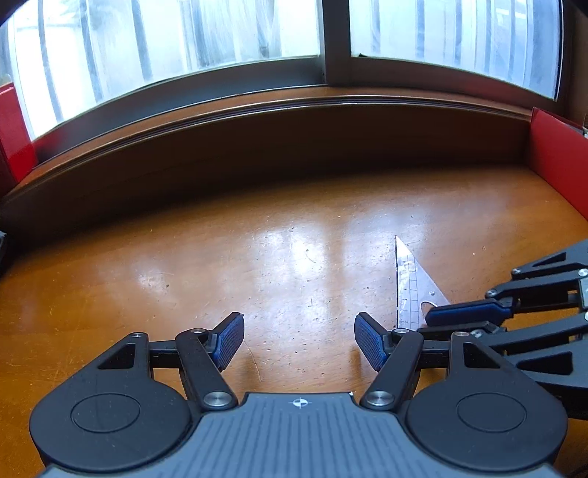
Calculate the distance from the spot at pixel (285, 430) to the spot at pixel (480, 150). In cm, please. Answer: around 48.0 centimeters
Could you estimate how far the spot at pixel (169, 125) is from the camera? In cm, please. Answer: around 27.6 centimeters
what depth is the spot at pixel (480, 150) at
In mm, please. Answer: around 361 millimeters
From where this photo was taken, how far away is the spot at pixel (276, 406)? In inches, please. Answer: around 2.3 inches
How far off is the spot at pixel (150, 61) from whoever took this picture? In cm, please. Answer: around 36.1 centimeters
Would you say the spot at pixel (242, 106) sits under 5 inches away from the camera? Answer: no
